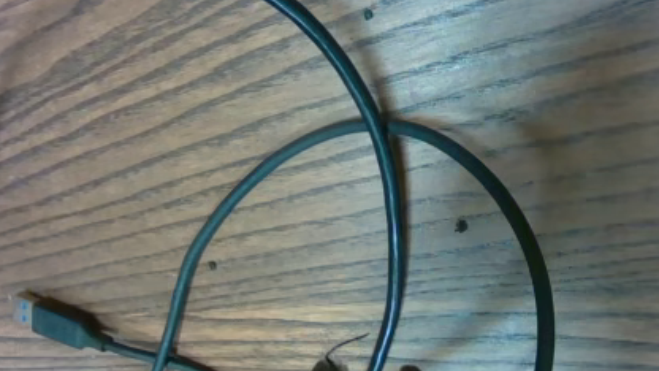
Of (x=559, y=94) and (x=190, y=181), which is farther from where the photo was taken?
(x=190, y=181)

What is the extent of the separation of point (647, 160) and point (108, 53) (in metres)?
0.172

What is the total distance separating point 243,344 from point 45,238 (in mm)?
95

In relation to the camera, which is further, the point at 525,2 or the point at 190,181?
the point at 190,181

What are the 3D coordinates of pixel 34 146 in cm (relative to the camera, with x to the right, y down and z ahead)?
(-11.3, -1.5, 20.9)

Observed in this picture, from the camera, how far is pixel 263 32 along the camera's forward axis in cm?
15.9

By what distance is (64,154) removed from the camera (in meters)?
0.204

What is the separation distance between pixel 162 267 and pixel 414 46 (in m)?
0.127

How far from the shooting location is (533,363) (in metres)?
0.157

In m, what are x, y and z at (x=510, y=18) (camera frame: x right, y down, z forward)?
(0.048, -0.044, 0.132)

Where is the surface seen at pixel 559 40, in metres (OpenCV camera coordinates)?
(0.060, -0.038, 0.129)

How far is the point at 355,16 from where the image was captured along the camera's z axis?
148mm

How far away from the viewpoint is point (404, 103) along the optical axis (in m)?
0.149

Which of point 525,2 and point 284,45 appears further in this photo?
point 284,45

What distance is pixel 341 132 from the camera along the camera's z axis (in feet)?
0.520

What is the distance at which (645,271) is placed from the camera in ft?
0.447

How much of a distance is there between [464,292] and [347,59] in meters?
0.080

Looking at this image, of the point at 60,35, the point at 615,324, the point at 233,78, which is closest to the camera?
the point at 615,324

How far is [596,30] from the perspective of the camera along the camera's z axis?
0.125 metres

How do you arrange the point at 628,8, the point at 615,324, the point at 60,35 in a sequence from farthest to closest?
the point at 60,35 → the point at 615,324 → the point at 628,8

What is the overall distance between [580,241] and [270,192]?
9.9cm

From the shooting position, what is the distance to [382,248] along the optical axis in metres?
0.165

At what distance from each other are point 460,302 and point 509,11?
87mm
